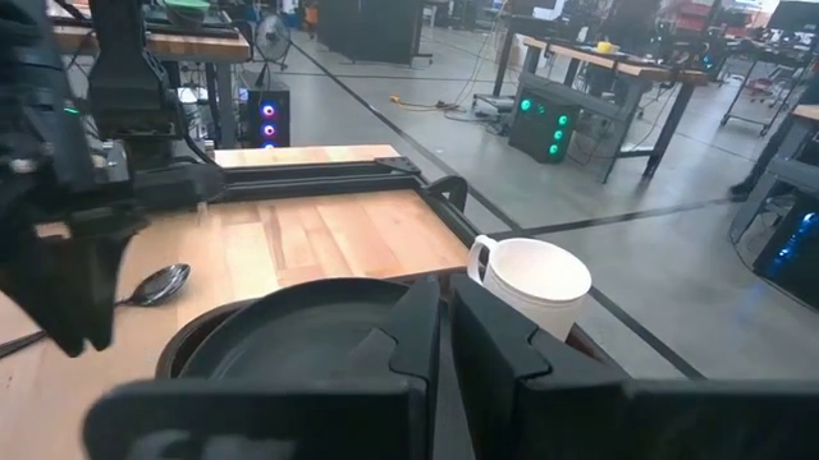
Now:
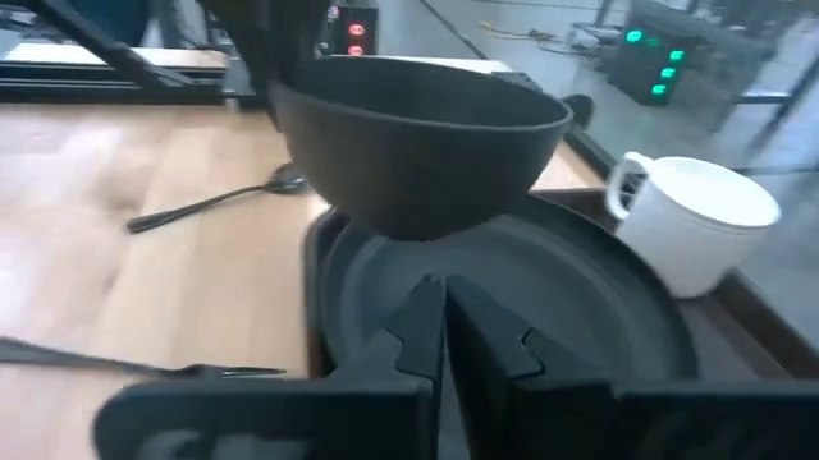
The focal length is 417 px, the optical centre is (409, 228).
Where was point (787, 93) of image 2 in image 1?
[653, 147]
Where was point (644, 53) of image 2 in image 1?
[536, 118]
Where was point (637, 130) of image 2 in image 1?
[539, 187]
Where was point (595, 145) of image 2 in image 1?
[468, 221]
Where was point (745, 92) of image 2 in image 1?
[621, 148]
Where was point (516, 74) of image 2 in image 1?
[398, 159]
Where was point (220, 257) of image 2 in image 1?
[63, 389]
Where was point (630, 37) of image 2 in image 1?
[523, 106]
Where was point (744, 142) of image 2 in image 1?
[629, 190]
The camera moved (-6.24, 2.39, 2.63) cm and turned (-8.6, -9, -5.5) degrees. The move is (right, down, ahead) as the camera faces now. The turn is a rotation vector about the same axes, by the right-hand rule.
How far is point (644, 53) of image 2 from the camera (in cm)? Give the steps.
Match in image 1: (536, 118)
Lens distortion: small
Corrected for the turn = (536, 118) rotated by (8.6, 9, 5.5) degrees = (636, 55)
Shift in x = 636 - 644 = -8 px, too small to triangulate
Depth by eye ≈ 321.8 cm
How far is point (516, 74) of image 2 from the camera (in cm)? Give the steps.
Match in image 1: (398, 159)
Lens distortion: small
Corrected for the turn = (398, 159) rotated by (8.6, 9, 5.5) degrees = (475, 94)
Shift in x = 475 - 516 = -41 px
Pixels from centre = 475 - 409 = 66 px
Depth = (focal length × move right - pixels from centre × move ahead) / shift = (417 × (-6.24) - 66 × 2.63) / (-41) = (-2602.08 - 173.58) / (-41) = -2775.66 / (-41) = 67.7 cm
